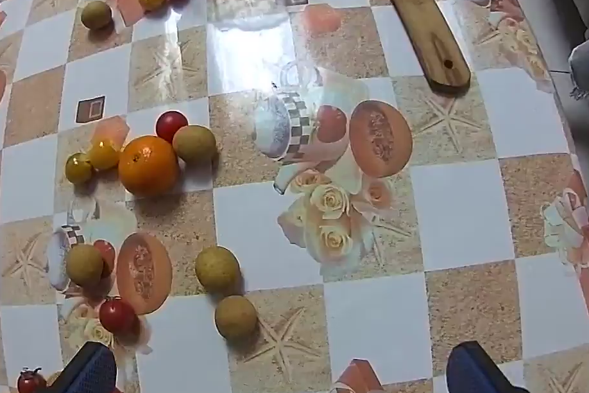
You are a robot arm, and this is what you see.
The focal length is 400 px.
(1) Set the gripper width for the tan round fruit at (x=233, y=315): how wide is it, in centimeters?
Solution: 2.4 centimeters.
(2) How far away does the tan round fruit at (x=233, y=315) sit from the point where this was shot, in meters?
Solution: 0.219 meters.
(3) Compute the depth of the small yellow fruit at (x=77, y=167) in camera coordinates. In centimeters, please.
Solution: 24.5 centimeters.
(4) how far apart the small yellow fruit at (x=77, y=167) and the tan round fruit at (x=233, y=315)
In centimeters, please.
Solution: 14.8 centimeters.
